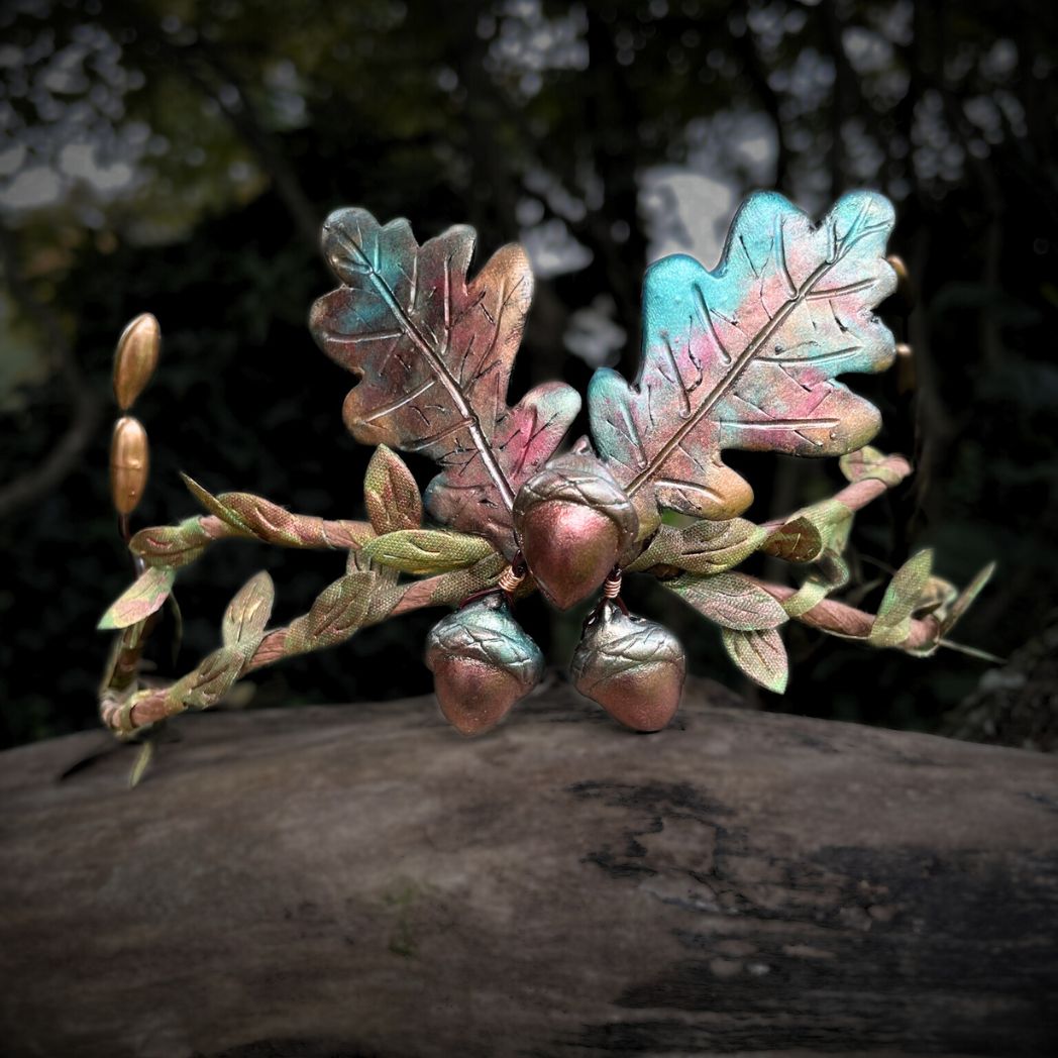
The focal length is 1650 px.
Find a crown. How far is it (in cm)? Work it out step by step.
Position in the image: (556, 490)
Endpoints: (131, 553), (874, 408)
Size in the image = √((874 - 131)² + (553 - 408)²) = 757 px
Physical size ≈ 14.5 cm
Depth = focal length × physical size / size in the image = 1650 × 14.5 / 757 = 31.6 cm
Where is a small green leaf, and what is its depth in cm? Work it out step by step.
Position in the image: (702, 546)
Endpoints: (629, 564), (767, 535)
Size in the image = √((767 - 629)² + (564 - 535)²) = 141 px
Physical size ≈ 2.7 cm
Depth = focal length × physical size / size in the image = 1650 × 2.7 / 141 = 31.6 cm
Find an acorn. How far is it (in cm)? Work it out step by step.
Position in the image: (573, 527)
Endpoints: (565, 608), (579, 448)
Size in the image = √((579 - 565)² + (608 - 448)²) = 161 px
Physical size ≈ 2.8 cm
Depth = focal length × physical size / size in the image = 1650 × 2.8 / 161 = 28.7 cm
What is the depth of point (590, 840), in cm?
30.9
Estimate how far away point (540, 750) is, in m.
0.332
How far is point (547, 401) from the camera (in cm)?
31.5
